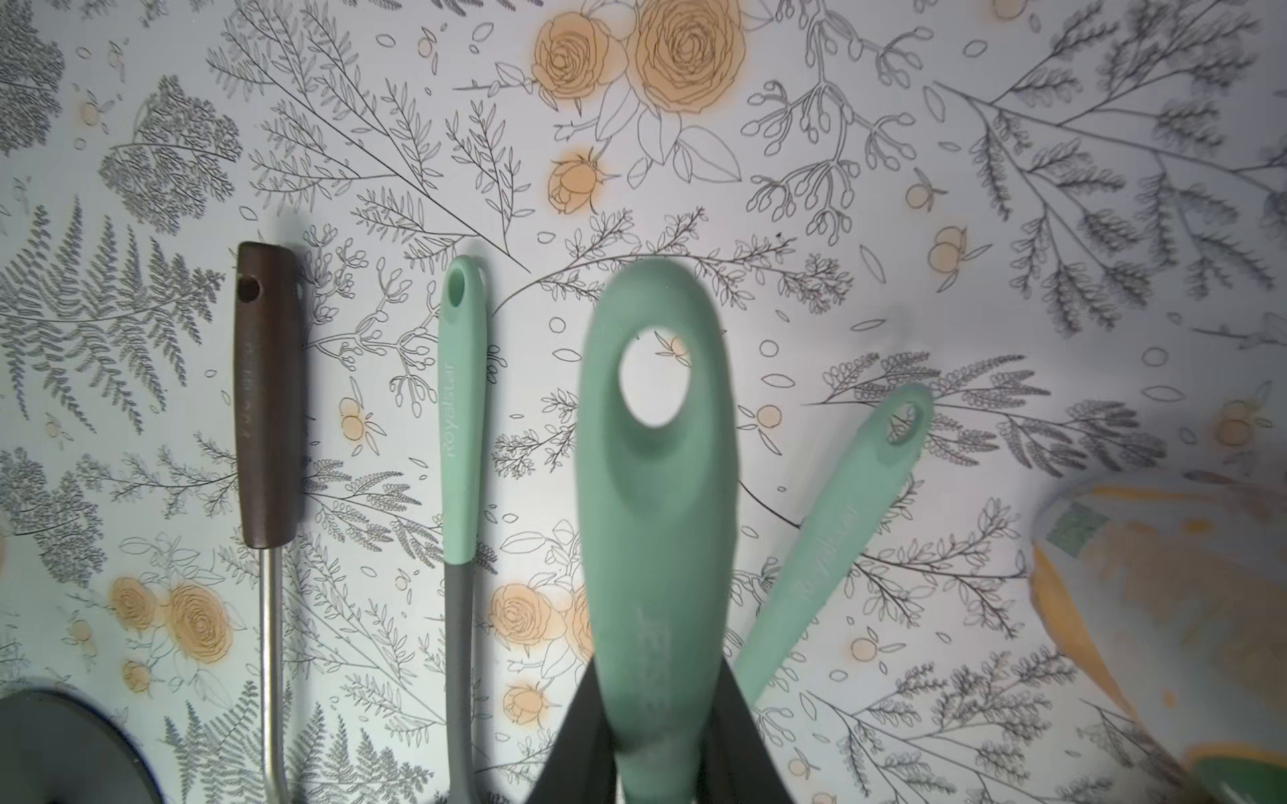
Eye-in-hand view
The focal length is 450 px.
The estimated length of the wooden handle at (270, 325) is 4.6 inches.
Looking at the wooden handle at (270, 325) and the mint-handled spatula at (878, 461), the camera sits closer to the mint-handled spatula.
